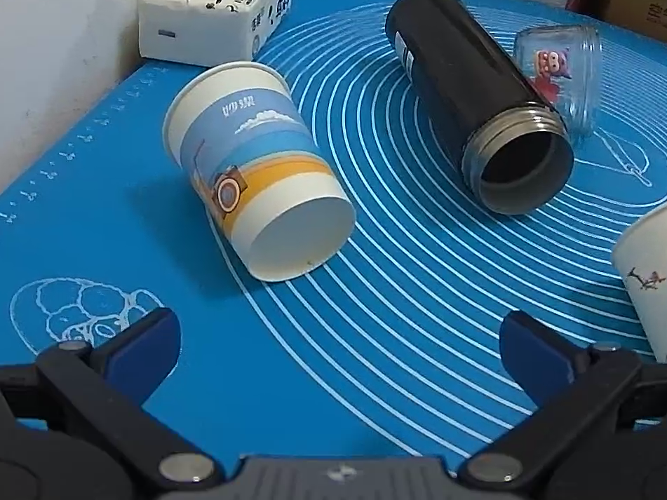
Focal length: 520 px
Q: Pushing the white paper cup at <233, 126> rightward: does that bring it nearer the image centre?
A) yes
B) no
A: A
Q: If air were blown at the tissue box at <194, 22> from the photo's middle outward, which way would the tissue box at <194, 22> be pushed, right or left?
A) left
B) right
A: A
